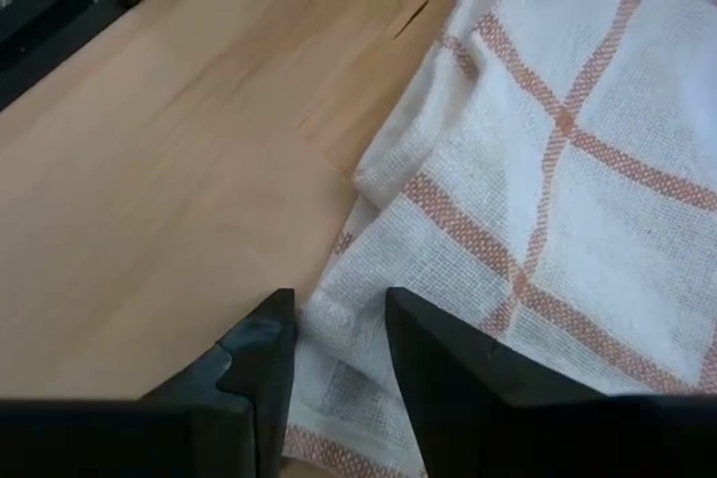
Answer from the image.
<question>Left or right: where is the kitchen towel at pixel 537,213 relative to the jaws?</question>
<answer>Right</answer>
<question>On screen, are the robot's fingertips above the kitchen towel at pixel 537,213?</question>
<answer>No</answer>
